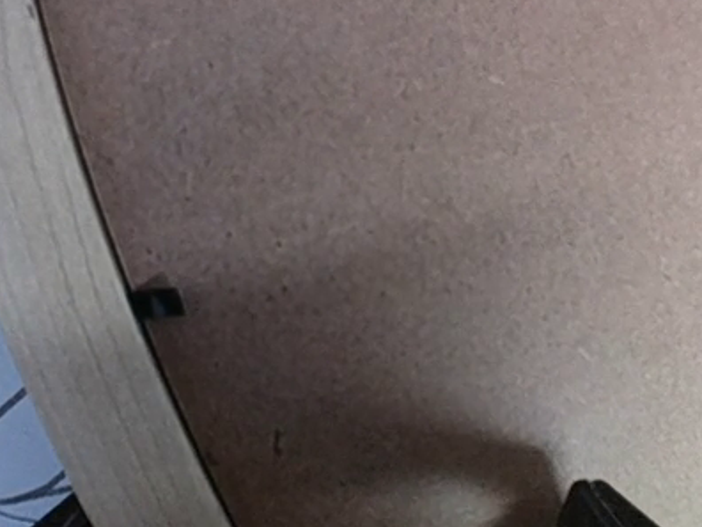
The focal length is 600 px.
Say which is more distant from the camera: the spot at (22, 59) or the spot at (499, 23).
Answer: spot at (499, 23)
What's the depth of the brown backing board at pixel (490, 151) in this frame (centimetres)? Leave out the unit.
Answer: 10.1
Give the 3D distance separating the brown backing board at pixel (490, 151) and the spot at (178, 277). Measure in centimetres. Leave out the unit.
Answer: 5.6
